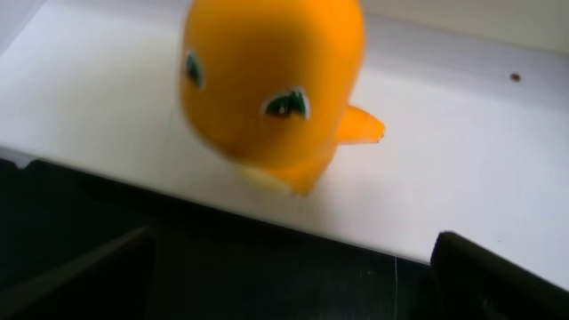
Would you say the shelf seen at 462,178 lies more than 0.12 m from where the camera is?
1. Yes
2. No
1.
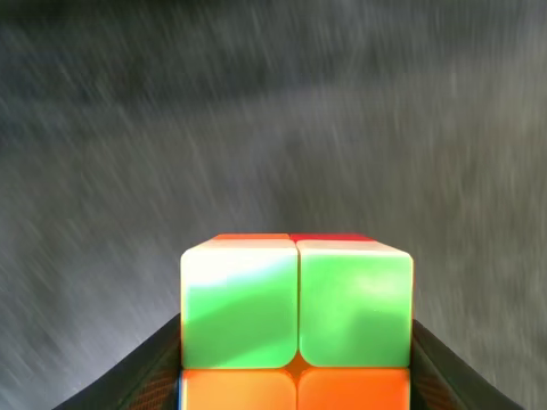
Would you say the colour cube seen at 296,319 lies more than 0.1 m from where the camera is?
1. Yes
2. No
2.
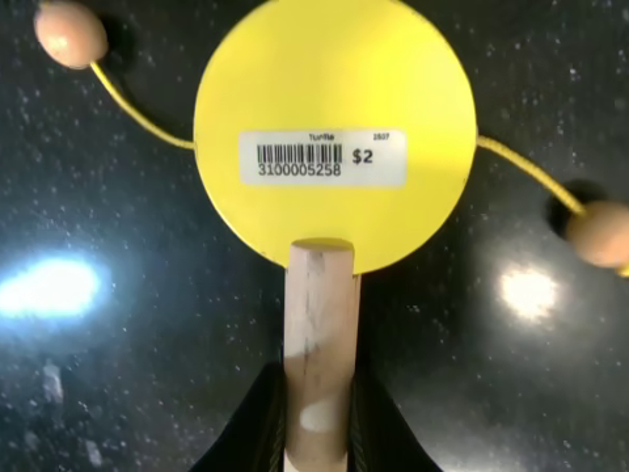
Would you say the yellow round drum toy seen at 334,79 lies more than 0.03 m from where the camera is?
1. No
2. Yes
2.
